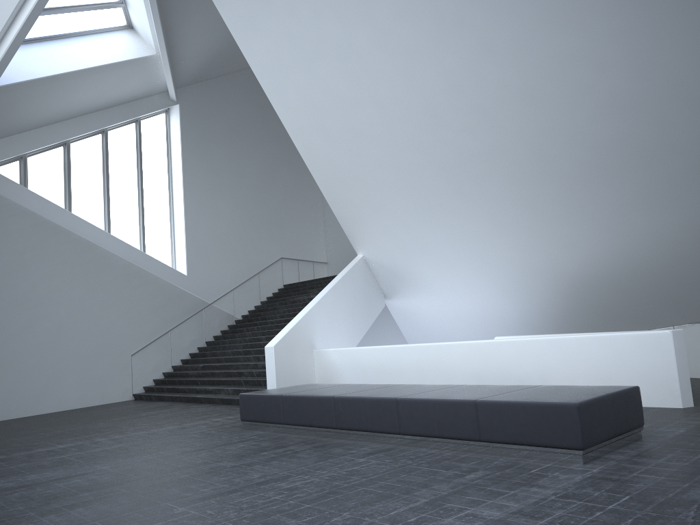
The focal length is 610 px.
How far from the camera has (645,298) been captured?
12.3 m

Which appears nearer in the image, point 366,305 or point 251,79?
point 366,305

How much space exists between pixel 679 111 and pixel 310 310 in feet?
28.8

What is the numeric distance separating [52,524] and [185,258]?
1541 cm

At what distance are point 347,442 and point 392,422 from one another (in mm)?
777

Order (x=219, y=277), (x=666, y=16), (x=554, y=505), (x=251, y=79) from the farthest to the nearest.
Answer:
(x=251, y=79), (x=219, y=277), (x=666, y=16), (x=554, y=505)

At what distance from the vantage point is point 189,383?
16624mm

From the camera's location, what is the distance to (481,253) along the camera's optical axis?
14.4m

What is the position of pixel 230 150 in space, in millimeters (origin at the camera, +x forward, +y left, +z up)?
(22534, 4460, 4155)

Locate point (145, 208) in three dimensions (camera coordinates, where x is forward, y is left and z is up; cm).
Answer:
(1954, 658, 173)

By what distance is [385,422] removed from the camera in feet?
24.5

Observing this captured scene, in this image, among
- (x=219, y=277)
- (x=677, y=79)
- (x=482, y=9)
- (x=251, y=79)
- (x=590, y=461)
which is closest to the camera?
(x=590, y=461)

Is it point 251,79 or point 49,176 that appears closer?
point 49,176

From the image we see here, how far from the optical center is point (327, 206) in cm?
2739

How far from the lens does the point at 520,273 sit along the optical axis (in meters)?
14.2

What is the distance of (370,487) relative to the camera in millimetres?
5451

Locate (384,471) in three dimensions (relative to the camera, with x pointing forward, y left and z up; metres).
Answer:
(6.03, -0.34, -2.08)

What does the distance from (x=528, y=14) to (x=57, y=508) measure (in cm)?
842

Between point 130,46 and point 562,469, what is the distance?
16.1m

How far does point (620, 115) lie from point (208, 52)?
579 inches

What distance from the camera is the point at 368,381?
13026mm

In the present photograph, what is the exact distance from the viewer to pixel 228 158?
2242 cm

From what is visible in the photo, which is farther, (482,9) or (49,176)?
(49,176)
